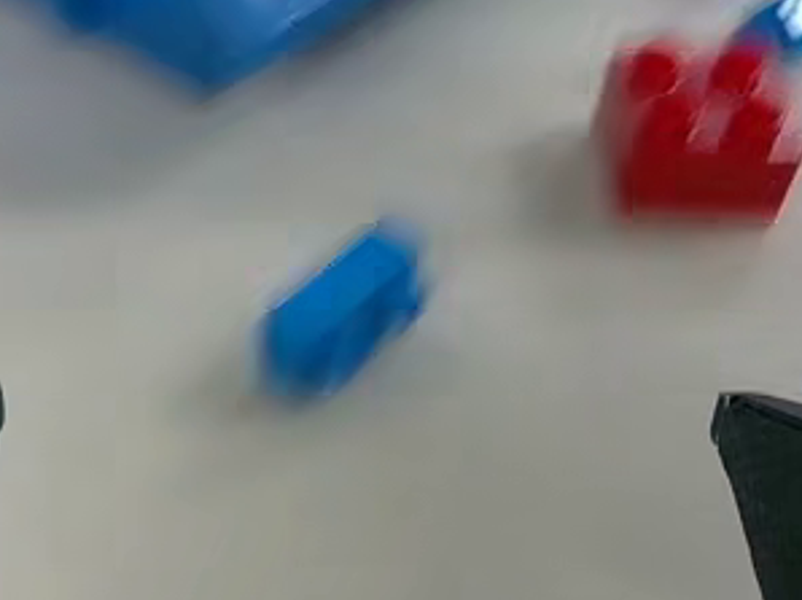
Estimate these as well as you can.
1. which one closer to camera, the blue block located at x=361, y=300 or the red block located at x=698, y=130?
The blue block
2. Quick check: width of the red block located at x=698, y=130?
3.9 cm
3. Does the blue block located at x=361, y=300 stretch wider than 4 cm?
No
